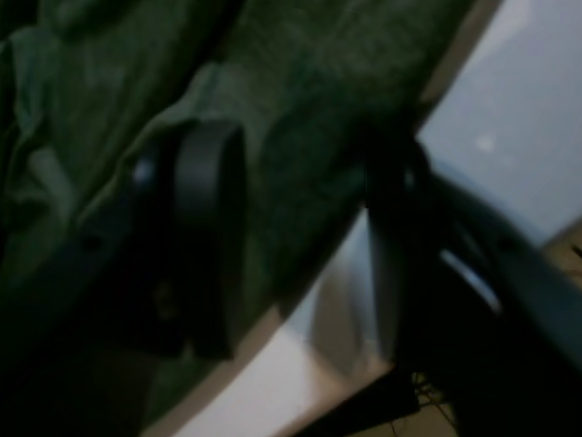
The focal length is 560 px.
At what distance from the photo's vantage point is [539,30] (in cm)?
9.5

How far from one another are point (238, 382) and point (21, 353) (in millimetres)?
115

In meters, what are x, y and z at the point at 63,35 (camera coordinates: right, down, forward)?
(-0.132, -0.106, 0.320)

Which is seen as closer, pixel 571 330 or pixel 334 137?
pixel 571 330

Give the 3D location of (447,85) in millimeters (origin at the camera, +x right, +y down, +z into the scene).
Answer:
(31, -26, 109)

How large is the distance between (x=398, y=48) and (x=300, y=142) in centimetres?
3.2

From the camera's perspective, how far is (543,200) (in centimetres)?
9.6

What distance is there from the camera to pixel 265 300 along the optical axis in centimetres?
15.4

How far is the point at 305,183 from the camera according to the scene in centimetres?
13.1

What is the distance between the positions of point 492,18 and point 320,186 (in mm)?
51

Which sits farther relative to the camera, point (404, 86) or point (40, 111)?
point (40, 111)

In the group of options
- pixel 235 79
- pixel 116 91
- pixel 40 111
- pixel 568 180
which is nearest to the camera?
pixel 568 180

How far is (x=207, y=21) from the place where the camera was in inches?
6.46

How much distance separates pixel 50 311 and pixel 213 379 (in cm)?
12.1

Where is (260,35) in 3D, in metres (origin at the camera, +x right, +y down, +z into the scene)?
(-0.008, -0.049, 0.147)

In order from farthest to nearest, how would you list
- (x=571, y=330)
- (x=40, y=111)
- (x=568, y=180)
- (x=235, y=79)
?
(x=40, y=111) > (x=235, y=79) > (x=568, y=180) > (x=571, y=330)

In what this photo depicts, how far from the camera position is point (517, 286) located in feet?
0.230

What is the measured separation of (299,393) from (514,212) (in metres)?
0.077

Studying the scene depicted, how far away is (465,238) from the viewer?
0.082m

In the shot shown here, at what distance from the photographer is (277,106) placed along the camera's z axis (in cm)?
14.0

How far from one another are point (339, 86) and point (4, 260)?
387mm

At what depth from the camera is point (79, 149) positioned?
294mm

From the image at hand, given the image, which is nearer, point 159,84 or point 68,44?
point 159,84
